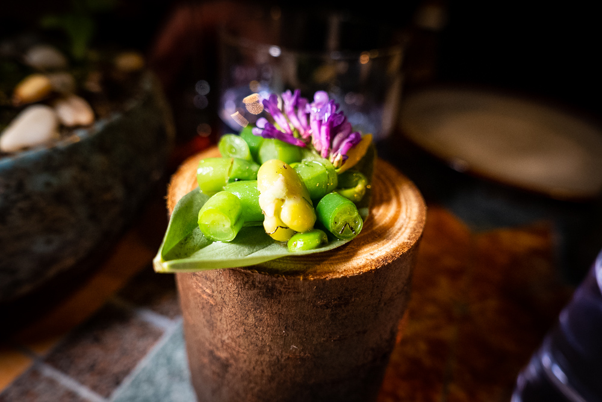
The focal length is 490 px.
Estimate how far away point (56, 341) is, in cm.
16.7
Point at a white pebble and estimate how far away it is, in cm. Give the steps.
Location: (45, 58)
Edge pixels: (24, 55), (66, 61)
Span in pixels = √((66 - 24)² + (61 - 55)²) = 42 px
Physical span ≈ 1.6 cm
Distance from the camera = focal length × physical span / span in pixels = 490 × 1.6 / 42 = 18.7 cm
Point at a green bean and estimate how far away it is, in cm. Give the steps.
Location: (223, 173)
Edge pixels: (196, 178), (258, 166)
Span in pixels = √((258 - 196)² + (178 - 166)²) = 63 px
Physical span ≈ 1.4 cm
Distance from the camera = focal length × physical span / span in pixels = 490 × 1.4 / 63 = 10.9 cm
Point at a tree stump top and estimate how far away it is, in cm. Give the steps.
Location: (359, 252)
Edge pixels: (167, 207), (420, 234)
Span in pixels = √((420 - 167)² + (234 - 207)²) = 254 px
Physical span ≈ 5.7 cm
Distance from the camera = focal length × physical span / span in pixels = 490 × 5.7 / 254 = 11.0 cm
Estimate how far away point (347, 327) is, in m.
0.109
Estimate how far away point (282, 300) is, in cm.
10.1
